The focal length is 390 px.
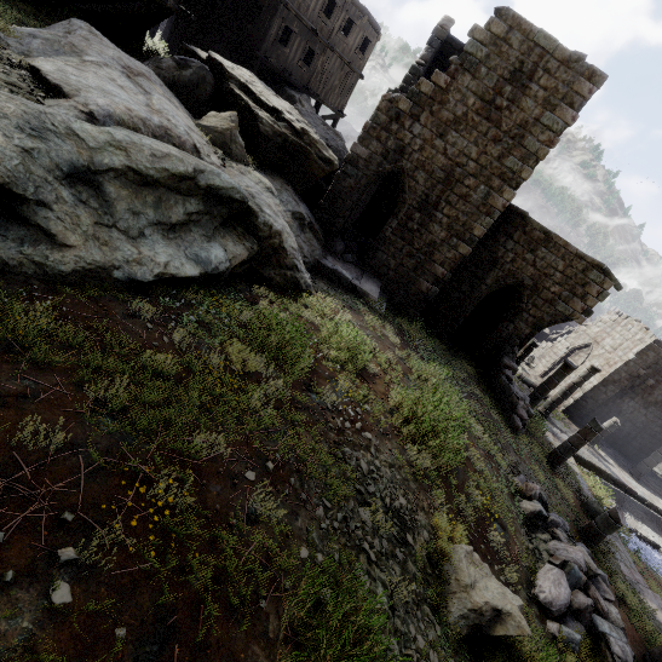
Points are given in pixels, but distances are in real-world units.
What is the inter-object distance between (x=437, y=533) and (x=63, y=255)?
23.8 feet

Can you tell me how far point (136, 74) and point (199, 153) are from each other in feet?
10.5

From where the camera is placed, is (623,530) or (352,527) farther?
(623,530)

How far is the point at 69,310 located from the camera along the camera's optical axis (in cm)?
511

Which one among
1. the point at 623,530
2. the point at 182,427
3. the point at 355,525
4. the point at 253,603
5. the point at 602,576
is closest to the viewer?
the point at 253,603

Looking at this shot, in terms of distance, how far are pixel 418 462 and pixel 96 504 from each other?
17.5 feet

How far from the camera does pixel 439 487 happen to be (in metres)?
7.53

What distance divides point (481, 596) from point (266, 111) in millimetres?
14966

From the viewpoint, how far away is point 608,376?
23.9 meters

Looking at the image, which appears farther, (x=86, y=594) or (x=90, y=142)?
(x=90, y=142)

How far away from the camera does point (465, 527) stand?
738 cm

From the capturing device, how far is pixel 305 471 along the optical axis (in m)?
5.26

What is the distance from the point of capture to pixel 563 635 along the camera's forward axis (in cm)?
783

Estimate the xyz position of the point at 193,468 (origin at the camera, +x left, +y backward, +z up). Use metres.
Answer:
(1.46, -4.13, -1.45)

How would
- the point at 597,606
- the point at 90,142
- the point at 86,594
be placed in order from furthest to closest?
the point at 597,606 > the point at 90,142 > the point at 86,594

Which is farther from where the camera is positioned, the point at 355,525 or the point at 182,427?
the point at 355,525

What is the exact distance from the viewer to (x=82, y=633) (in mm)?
2655

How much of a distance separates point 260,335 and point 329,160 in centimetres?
887

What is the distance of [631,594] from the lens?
11.7 metres

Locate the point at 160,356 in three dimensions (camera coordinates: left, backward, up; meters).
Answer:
(2.27, -5.15, -0.33)

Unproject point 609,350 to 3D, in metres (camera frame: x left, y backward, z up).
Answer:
(-18.05, -25.33, -1.21)

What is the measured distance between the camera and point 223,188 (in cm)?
841

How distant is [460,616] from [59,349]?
6341mm
